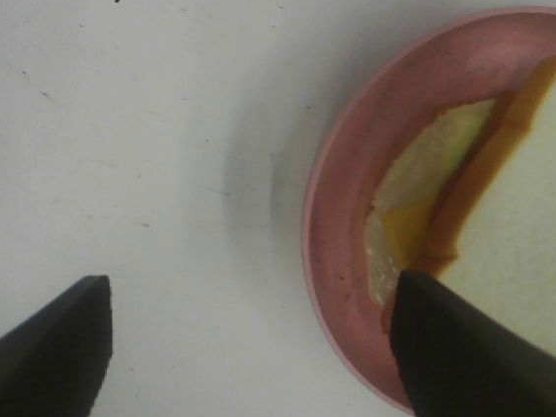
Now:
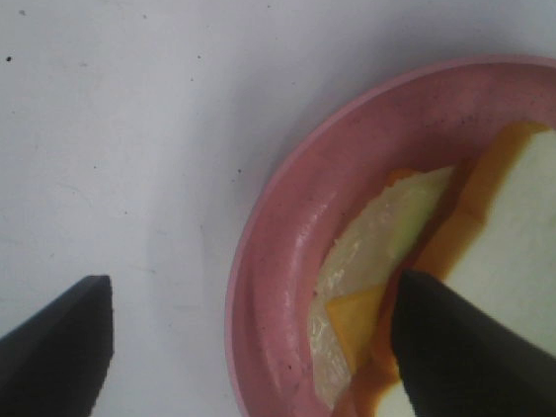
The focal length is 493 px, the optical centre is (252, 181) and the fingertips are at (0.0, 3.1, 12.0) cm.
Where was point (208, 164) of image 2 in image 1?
[282, 100]
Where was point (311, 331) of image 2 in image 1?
[367, 241]
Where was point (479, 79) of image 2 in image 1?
[516, 28]
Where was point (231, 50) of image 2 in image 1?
[308, 3]
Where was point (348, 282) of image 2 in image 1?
[402, 196]
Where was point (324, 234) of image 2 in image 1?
[379, 162]
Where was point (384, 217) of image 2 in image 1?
[435, 142]
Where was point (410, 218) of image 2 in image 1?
[458, 141]
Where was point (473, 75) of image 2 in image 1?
[512, 24]
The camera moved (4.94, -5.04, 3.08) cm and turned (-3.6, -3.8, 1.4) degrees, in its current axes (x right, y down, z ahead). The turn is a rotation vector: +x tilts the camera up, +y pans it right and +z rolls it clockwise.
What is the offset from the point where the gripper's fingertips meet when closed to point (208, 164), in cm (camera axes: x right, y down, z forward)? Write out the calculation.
In image 1: (282, 100)
Lens distortion: small
Corrected for the turn = (282, 100) rotated by (3.6, 3.8, -1.4) degrees = (313, 66)
Disparity in x = 313 − 208 = 105 px
Pixels from centre = 313 − 252 = 61 px
Depth = (focal length × move right − pixels from centre × move ahead) / disparity = (493 × 4.94 − 61 × 3.08) / 105 = (2435.42 − 187.88) / 105 = 2247.54 / 105 = 21.4 cm
Right of the camera = (x − centre x) × depth / focal length = (208 − 252) × 21.4 / 493 = -1.9 cm
Down from the camera = (y − centre y) × depth / focal length = (164 − 181) × 21.4 / 493 = -0.7 cm
From the fingertips = (right, down, depth) − fingertips = (-1.9, -0.7, 21.4) − (0.0, 3.1, 12.0) = (-1.9, -3.8, 9.4) cm
If I closed now, would that point be between the fingertips? no
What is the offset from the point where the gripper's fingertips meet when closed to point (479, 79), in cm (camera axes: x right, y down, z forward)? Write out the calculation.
In image 1: (516, 28)
Lens distortion: small
Corrected for the turn = (516, 28) rotated by (3.6, 3.8, -1.4) degrees = (562, -21)
Disparity in y = -21 − 79 = -100 px
Pixels from centre = -21 − 181 = -202 px
Depth = (focal length × move down − pixels from centre × move ahead) / disparity = (493 × (-5.04) − (-202) × 3.08) / (-100) = (-2484.72 − (-622.16)) / (-100) = -1862.56 / (-100) = 18.6 cm
Right of the camera = (x − centre x) × depth / focal length = (479 − 252) × 18.6 / 493 = 8.6 cm
Down from the camera = (y − centre y) × depth / focal length = (79 − 181) × 18.6 / 493 = -3.8 cm
From the fingertips = (right, down, depth) − fingertips = (8.6, -3.8, 18.6) − (0.0, 3.1, 12.0) = (8.6, -6.9, 6.6) cm
If I closed now, would that point be between the fingertips? no
